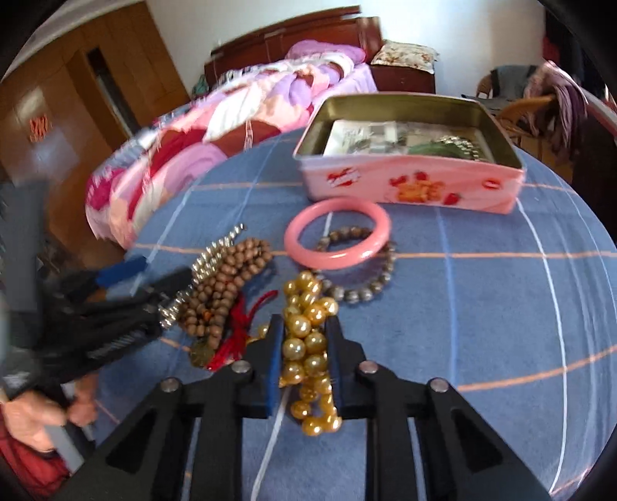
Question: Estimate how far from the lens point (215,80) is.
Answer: 2.038 metres

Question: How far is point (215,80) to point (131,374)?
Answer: 3.074 metres

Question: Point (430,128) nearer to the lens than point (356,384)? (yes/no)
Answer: no

